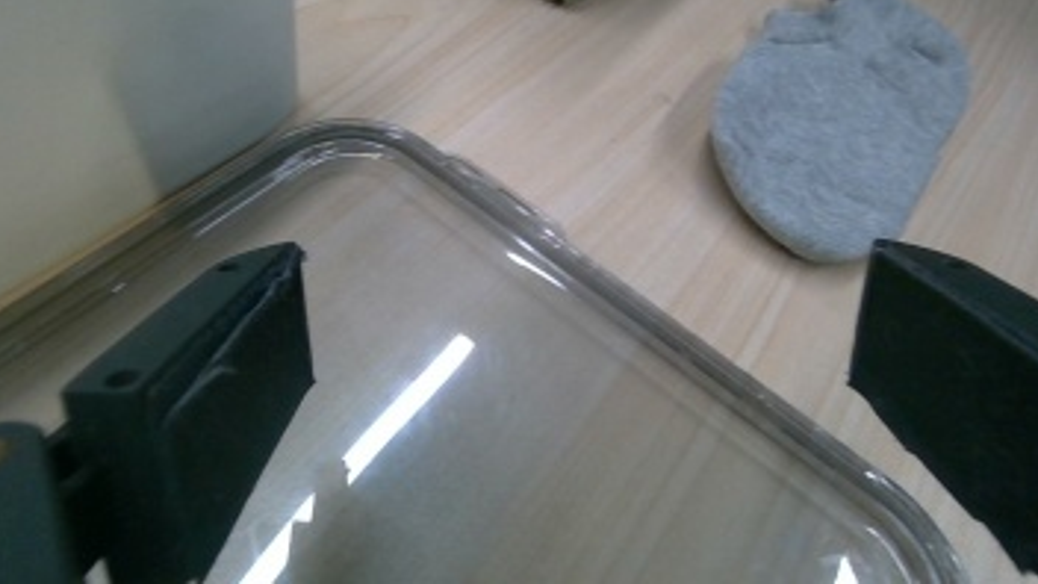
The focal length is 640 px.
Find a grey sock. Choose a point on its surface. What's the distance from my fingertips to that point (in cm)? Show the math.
Where the fingertips would meet: at (578, 267), depth ≈ 11.2 cm
Grey sock: at (847, 89), depth ≈ 23.0 cm
Ahead = object depth - fingertip depth = 23.0 - 11.2 = 11.8 cm
Right of the fingertips ≈ 10.9 cm
Down from the fingertips ≈ -5.7 cm
Distance = √(ahead² + right² + down²) = √(11.8² + 10.9² + (-5.7)²) = 17.0 cm
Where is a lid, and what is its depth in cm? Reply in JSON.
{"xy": [529, 443], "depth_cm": 14.3}
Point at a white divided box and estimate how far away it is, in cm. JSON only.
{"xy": [95, 75], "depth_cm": 12.0}
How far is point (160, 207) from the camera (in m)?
0.158
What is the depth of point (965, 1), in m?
0.297
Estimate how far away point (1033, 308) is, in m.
0.072
